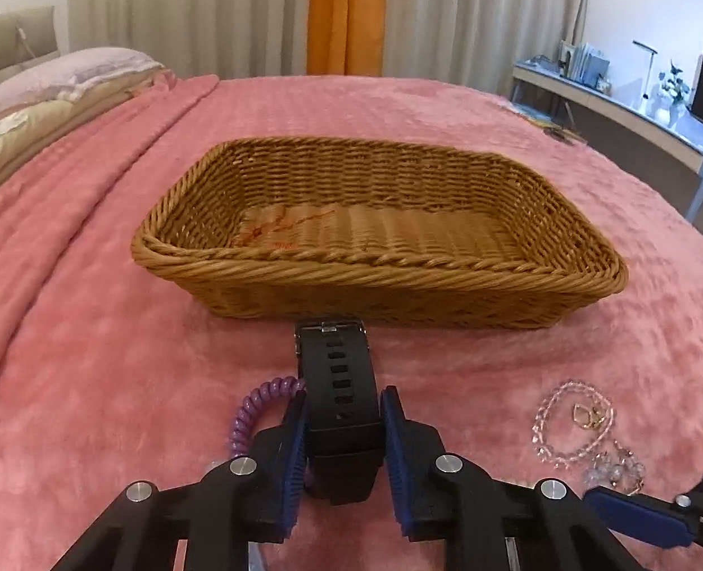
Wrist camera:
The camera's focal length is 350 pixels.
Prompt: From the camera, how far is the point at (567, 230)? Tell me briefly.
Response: 22.0cm, roughly.

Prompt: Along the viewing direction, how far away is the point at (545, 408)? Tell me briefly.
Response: Close to 15.9cm.

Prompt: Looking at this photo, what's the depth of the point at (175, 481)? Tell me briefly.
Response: Roughly 11.9cm.

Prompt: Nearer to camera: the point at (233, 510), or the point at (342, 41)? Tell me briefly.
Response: The point at (233, 510) is closer to the camera.

